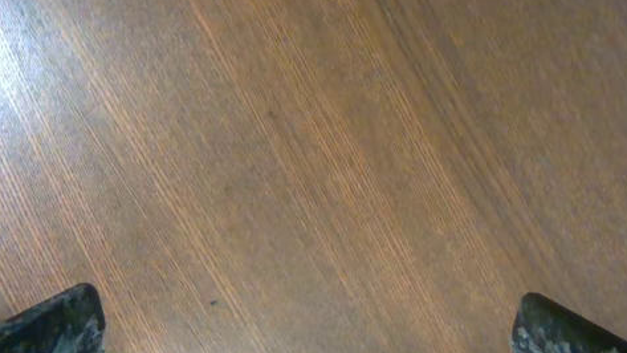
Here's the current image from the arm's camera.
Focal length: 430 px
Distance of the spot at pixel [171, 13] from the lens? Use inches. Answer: ~10.6 inches
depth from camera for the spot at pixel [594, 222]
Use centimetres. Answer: ~29.6 centimetres
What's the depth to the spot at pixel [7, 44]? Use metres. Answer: ~0.262 metres
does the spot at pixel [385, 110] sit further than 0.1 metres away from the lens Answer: yes
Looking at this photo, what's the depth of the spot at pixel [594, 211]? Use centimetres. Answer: ~29.6 centimetres
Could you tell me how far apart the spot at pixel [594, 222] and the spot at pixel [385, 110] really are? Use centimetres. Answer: ~16.6 centimetres
